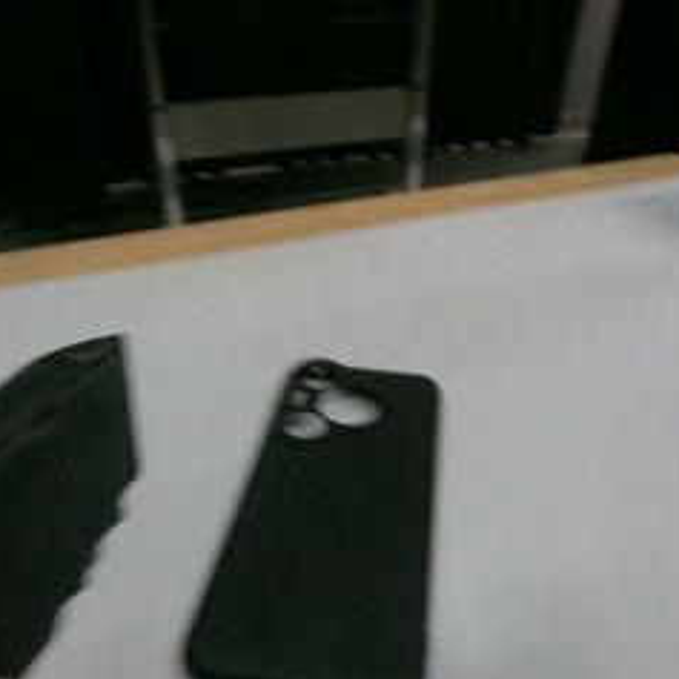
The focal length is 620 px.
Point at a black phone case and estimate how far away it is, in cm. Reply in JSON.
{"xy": [310, 620], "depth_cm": 20.2}
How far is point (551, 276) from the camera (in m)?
0.427
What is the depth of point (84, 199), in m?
1.645
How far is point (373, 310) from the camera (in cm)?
38.1
